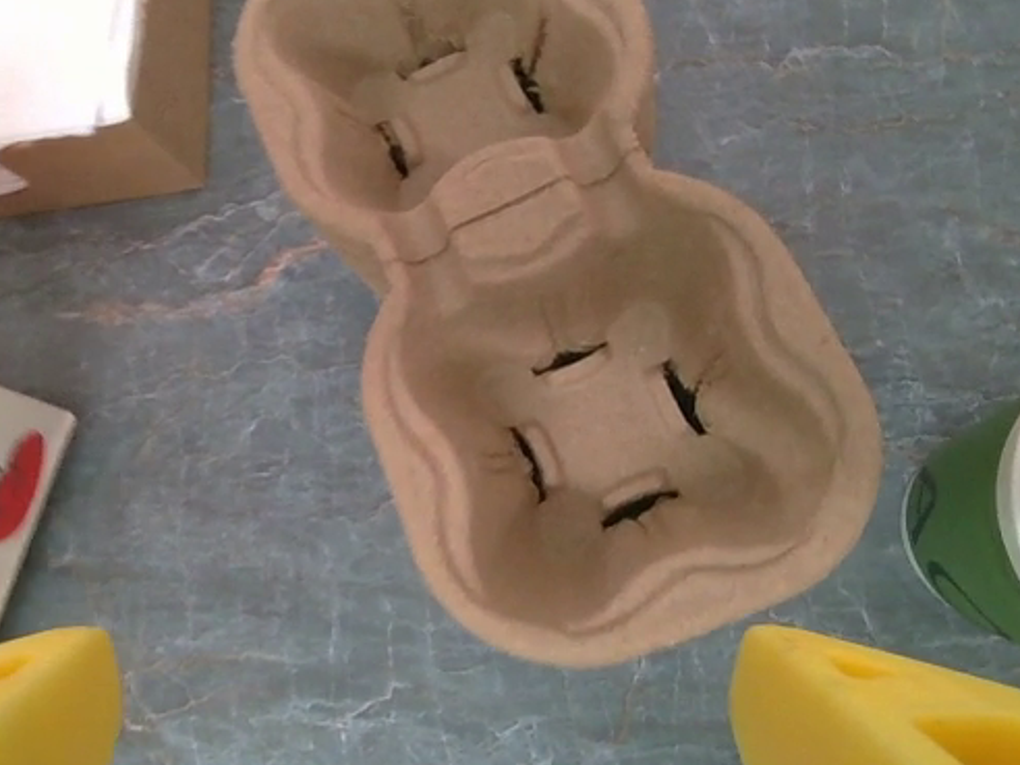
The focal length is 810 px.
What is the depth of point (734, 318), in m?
0.18
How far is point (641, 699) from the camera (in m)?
0.27
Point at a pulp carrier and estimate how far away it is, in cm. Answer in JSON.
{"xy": [560, 301], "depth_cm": 20.8}
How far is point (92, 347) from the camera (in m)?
0.34
